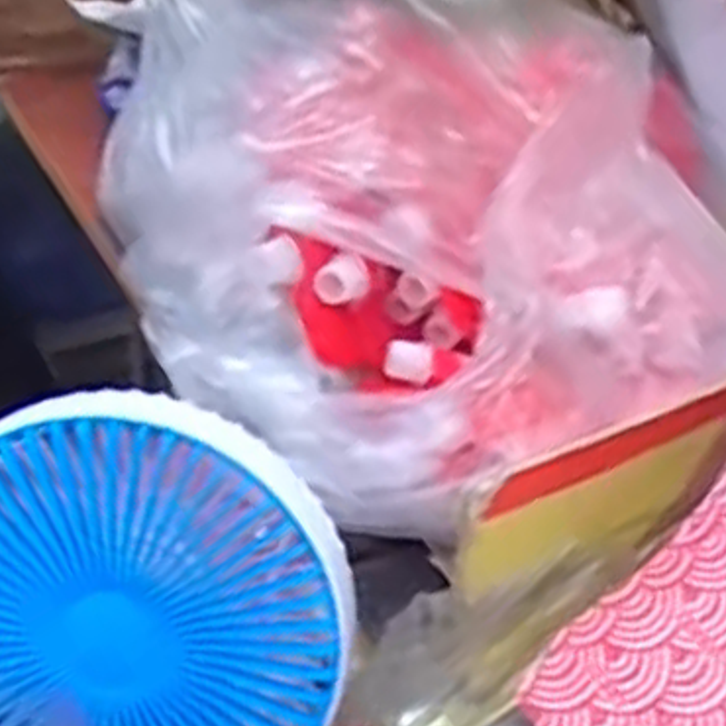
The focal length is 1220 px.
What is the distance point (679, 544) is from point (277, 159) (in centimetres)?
25.9

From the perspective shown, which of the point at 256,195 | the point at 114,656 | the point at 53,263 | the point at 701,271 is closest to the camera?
the point at 114,656

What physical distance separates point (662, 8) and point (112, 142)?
0.341 meters

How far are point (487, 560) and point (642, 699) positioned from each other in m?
0.077

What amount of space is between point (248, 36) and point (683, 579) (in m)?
0.361

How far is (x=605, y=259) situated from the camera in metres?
0.581

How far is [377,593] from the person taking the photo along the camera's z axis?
528 millimetres

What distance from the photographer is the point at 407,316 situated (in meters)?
0.648

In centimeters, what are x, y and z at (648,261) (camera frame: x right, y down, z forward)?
(13.9, -4.9, 58.7)

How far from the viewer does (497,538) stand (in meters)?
0.458

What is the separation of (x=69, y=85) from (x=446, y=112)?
0.416 m

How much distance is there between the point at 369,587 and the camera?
1.737 feet

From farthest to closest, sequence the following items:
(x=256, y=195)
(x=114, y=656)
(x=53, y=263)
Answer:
(x=53, y=263)
(x=256, y=195)
(x=114, y=656)

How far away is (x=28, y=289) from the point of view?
139.6 centimetres

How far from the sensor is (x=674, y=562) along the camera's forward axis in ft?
1.558

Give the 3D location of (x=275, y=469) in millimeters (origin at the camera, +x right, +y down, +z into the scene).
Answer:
(-32, 39, 448)

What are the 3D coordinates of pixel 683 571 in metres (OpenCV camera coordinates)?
(0.126, 0.082, 0.470)

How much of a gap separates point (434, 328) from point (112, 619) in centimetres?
25.4

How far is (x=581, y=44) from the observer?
684 mm

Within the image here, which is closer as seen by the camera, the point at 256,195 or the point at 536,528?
the point at 536,528

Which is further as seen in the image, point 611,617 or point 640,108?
point 640,108

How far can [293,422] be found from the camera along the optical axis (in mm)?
541
